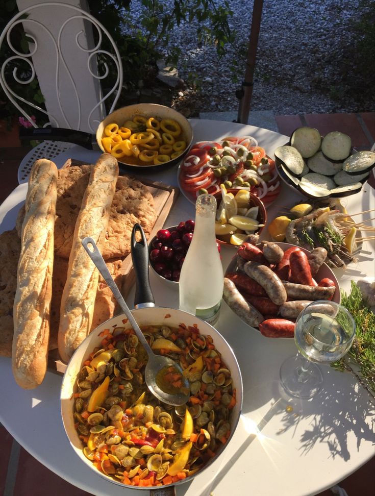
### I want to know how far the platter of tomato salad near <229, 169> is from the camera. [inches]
63.5 inches, roughly.

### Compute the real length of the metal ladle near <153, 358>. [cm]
Roughly 35.4 centimetres.

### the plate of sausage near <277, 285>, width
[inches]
Close to 9.2 inches.

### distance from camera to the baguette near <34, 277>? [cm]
Around 132.4 centimetres.

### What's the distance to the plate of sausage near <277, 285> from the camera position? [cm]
129.9 centimetres or so.

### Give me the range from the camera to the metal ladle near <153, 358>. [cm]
124.1 centimetres or so.

